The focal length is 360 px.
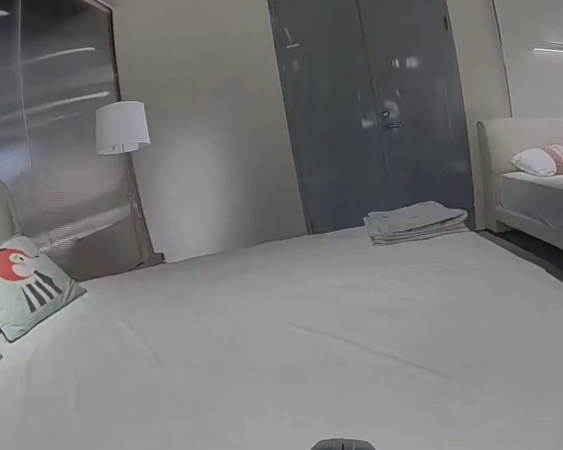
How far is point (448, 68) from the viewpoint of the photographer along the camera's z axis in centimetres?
264.0

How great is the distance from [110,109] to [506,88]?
3.012 metres

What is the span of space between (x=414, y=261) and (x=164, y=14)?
3.104 m

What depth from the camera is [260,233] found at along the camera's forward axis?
304.7cm

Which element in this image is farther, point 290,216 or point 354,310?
point 290,216

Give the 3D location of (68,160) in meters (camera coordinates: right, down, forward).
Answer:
(-1.434, -0.468, 2.212)

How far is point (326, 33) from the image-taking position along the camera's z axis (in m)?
2.720

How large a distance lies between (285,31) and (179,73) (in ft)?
3.038

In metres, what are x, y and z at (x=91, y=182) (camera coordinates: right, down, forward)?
(-1.365, -0.339, 2.434)

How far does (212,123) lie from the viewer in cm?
293.0

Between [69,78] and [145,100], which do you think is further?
[145,100]

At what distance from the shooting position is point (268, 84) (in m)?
2.835

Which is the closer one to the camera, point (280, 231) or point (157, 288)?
point (157, 288)

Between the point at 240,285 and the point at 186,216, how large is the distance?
224.9cm

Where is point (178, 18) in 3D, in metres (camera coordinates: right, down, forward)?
(-0.944, -1.788, 2.816)

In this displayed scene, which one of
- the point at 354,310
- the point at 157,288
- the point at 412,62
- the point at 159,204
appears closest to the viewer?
the point at 354,310

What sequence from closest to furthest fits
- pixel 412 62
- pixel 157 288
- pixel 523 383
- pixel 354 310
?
1. pixel 523 383
2. pixel 354 310
3. pixel 157 288
4. pixel 412 62

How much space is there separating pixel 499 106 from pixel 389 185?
119.8 centimetres

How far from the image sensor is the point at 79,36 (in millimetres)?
2404

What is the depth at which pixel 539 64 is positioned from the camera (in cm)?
247.6

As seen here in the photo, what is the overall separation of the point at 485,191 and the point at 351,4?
6.307 ft

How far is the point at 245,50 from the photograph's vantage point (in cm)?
280.8

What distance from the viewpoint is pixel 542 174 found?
6.898 feet
